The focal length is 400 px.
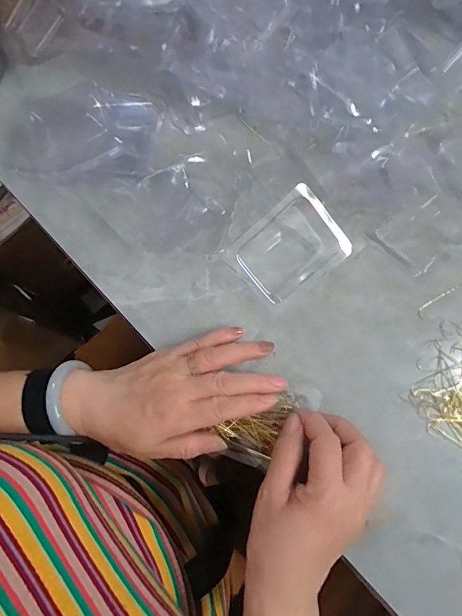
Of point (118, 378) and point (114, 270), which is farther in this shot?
point (114, 270)

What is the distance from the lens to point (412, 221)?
0.37 meters

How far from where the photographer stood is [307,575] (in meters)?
0.26

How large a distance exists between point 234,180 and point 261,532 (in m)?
0.30

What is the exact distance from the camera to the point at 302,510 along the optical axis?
0.26 m

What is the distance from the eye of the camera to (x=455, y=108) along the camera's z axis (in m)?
0.39

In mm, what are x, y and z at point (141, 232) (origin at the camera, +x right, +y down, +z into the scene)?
(-83, -70, 367)

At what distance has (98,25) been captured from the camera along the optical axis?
374mm

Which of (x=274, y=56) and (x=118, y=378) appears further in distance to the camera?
(x=274, y=56)

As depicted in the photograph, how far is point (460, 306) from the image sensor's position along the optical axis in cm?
35.7

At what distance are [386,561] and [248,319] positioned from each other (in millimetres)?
226

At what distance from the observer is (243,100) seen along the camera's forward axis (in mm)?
394

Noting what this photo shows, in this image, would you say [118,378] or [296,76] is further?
[296,76]

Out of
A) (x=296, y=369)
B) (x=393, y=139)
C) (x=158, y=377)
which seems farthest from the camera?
(x=393, y=139)

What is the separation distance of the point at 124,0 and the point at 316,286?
0.32m

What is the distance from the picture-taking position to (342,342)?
352 millimetres

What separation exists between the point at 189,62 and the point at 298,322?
274 millimetres

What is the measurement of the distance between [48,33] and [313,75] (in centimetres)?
24.7

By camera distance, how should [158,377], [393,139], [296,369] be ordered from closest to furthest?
1. [158,377]
2. [296,369]
3. [393,139]

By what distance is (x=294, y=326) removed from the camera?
1.155ft

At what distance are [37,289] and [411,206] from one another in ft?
2.93

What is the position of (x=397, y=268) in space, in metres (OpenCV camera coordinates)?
(0.154, -0.037, 0.366)

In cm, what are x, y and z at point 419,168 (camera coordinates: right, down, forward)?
(18.3, -13.5, 38.4)
